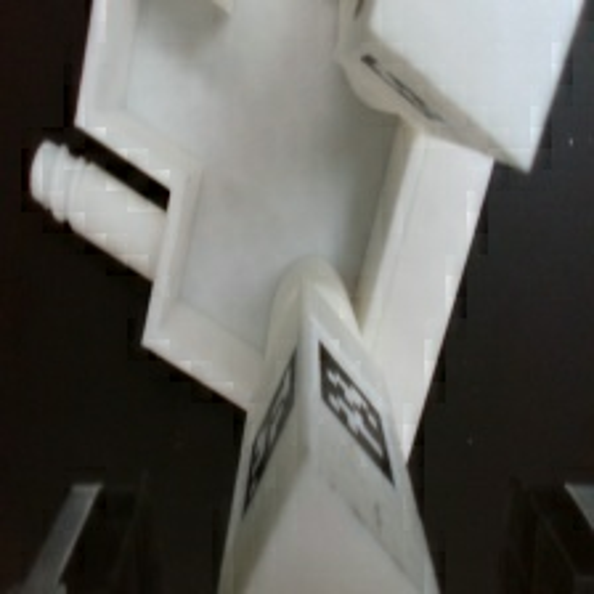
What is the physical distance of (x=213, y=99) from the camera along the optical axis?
149mm

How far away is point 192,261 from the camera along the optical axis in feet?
0.515

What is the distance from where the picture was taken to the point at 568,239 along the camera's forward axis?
16.1 centimetres

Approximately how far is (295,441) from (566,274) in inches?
5.35

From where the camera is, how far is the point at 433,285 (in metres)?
0.133

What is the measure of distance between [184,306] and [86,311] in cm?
4.0

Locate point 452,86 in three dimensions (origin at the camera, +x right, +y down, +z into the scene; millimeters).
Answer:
(24, -19, 68)

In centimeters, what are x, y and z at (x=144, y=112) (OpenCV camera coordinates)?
(-5.5, -3.6, 14.9)

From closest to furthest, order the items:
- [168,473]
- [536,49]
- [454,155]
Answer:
[536,49]
[454,155]
[168,473]

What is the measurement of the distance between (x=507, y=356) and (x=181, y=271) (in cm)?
12.8

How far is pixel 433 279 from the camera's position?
132 mm

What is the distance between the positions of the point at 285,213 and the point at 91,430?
93mm

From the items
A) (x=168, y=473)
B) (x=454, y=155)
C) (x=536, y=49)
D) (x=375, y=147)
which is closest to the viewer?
(x=536, y=49)

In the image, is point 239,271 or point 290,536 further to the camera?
point 239,271

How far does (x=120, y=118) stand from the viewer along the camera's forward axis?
139mm

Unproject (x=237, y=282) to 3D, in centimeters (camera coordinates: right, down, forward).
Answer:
(-2.4, -0.2, 15.8)

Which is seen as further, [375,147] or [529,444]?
[529,444]

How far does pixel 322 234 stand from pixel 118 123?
72 millimetres

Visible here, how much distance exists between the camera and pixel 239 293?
0.159 meters

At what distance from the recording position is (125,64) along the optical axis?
142mm

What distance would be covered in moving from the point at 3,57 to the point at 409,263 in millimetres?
147

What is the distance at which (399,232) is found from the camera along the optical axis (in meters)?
0.131

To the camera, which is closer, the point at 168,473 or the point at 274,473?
the point at 274,473
